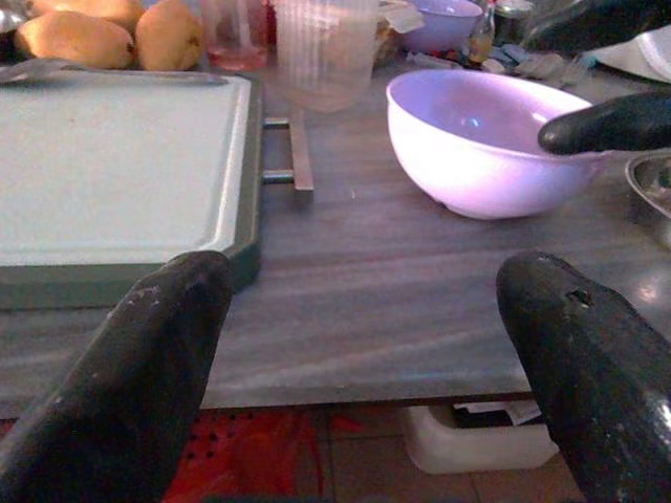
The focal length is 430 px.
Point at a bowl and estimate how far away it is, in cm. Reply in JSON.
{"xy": [464, 126], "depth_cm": 30.5}
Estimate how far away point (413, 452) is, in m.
0.81
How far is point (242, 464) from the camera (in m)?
0.39
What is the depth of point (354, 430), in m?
0.85
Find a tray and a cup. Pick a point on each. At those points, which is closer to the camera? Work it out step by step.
Tray: at (131, 172), depth ≈ 23.9 cm
Cup: at (234, 23), depth ≈ 43.3 cm
Depths: 23.9 < 43.3
Closer to the camera: tray
